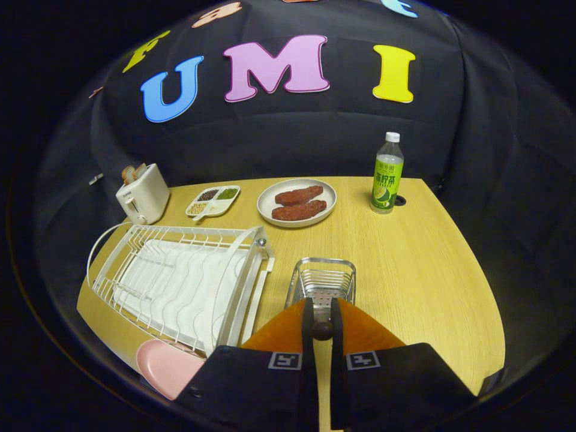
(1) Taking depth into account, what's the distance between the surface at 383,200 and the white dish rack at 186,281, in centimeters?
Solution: 45.3 centimeters
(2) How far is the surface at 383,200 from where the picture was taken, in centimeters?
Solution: 39.8 centimeters
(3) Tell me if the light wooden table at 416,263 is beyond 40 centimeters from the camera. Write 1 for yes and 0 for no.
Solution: 0
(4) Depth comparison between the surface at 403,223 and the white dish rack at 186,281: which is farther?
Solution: the surface at 403,223
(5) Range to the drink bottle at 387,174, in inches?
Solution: 14.1 inches
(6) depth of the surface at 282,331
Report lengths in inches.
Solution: 3.6 inches
